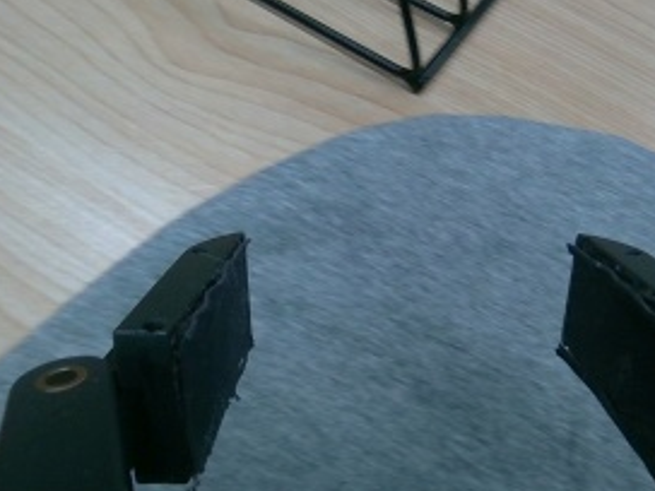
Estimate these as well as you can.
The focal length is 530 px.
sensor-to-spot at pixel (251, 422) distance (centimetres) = 11.9
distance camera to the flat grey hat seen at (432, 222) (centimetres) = 14.2
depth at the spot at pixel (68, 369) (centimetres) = 6.9
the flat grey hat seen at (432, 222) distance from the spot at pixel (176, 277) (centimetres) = 8.1
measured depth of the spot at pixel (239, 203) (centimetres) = 13.8
